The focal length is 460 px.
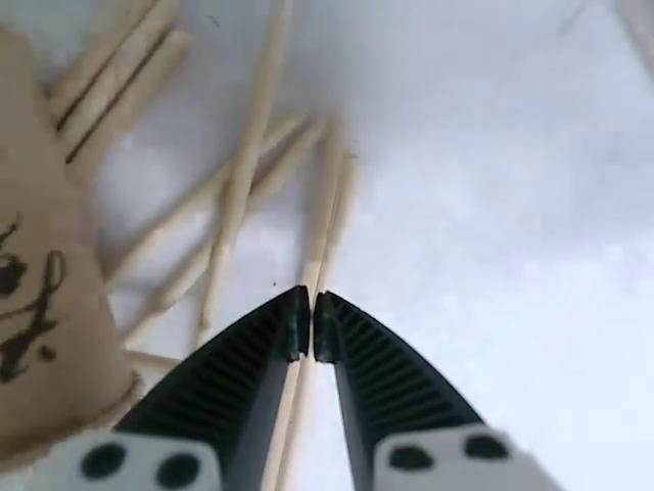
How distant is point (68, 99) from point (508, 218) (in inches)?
4.74

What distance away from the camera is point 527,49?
0.357 feet

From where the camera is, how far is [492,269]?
0.140 meters

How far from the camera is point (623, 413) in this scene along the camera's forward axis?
0.552 ft

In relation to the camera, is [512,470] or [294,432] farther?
[294,432]

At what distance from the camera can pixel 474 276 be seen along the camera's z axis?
0.463 feet

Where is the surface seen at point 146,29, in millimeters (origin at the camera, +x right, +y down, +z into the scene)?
(-44, -50, 107)

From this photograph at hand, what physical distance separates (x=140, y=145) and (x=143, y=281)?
0.044 m

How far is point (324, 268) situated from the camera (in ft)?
0.461

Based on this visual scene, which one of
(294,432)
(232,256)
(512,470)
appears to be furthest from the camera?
(294,432)

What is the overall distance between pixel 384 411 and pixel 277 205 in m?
0.066

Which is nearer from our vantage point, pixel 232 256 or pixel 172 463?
pixel 172 463

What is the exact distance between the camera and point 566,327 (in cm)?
15.0

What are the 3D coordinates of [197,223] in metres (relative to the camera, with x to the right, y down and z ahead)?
(-0.041, -0.007, 0.134)

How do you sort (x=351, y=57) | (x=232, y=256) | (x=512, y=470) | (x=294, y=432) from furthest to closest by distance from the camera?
1. (x=294, y=432)
2. (x=232, y=256)
3. (x=351, y=57)
4. (x=512, y=470)

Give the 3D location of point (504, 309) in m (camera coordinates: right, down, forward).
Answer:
(0.053, 0.020, 0.147)

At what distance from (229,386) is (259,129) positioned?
0.064m

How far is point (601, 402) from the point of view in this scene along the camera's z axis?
16.6 cm

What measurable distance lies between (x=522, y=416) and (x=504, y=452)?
0.106 meters

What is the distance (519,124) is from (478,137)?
10 millimetres

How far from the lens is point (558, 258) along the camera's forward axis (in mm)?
137

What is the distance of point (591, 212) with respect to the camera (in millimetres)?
130
